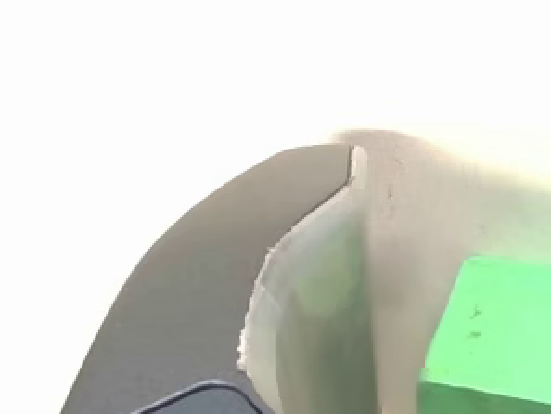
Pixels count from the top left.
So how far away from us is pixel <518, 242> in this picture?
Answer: 5.4 inches.
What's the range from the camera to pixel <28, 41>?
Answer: 6.6 inches.
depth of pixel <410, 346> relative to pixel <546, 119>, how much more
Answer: 1.3 inches.
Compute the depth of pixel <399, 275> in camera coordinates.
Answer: 5.9 inches.
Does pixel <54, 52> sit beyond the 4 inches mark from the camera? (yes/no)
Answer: Yes.
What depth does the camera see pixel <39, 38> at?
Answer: 6.6 inches.
